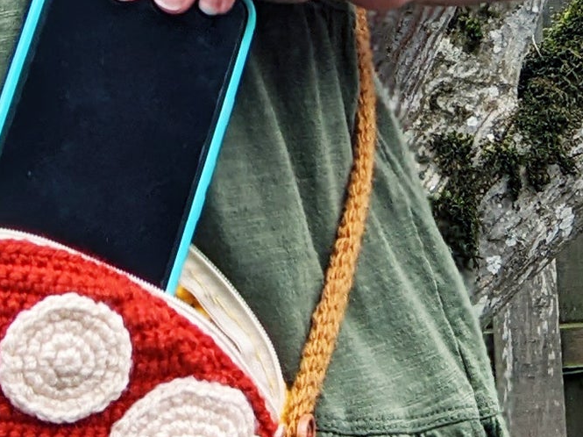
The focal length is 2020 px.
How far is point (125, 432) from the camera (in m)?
0.71
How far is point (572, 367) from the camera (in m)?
3.03
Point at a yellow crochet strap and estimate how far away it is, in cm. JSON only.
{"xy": [335, 272], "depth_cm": 76.8}
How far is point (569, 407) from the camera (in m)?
3.08
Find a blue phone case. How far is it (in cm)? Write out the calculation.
Position in the image: (17, 77)
Edge pixels: (17, 44), (211, 177)
Size in the image = √((211 - 17)² + (177 - 44)²) = 235 px
Actual size ≈ 8.5 cm
Distance from the camera = focal length · actual size / size in the image = 2020 · 8.5 / 235 = 73.1 cm
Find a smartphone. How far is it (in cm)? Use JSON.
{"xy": [110, 117], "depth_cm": 73.1}
